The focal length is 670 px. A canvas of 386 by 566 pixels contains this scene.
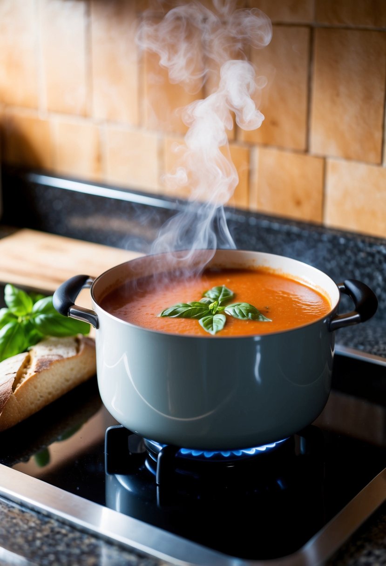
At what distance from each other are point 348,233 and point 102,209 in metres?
0.59

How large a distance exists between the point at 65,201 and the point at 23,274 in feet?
0.93

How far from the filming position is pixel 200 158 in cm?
143

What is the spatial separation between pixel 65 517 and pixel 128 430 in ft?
0.59

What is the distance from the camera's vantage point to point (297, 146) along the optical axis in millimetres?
1298

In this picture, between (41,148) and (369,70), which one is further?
(41,148)

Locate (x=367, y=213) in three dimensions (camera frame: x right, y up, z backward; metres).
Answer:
(0.33, 0.13, -1.26)

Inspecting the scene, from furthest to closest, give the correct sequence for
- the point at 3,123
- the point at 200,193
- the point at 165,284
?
the point at 3,123 > the point at 200,193 > the point at 165,284

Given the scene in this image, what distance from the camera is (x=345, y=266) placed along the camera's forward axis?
49.5 inches

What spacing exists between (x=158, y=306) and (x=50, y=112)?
0.90 m

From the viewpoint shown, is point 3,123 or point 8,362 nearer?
point 8,362

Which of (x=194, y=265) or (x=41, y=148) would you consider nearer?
(x=194, y=265)

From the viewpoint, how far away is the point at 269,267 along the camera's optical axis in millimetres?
991

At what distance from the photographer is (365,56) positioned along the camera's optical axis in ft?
3.79

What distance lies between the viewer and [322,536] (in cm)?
70

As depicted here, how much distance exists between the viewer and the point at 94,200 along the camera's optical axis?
1571 millimetres

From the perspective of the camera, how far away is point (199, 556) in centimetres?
68

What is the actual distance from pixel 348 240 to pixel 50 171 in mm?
811

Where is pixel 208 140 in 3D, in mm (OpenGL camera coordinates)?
(33, 292, -1374)

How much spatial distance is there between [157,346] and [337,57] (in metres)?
0.72

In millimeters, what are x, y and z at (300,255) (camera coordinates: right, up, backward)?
(211, 54, -1320)

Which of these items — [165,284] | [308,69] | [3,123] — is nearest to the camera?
[165,284]

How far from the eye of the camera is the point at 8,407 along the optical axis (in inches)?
37.2
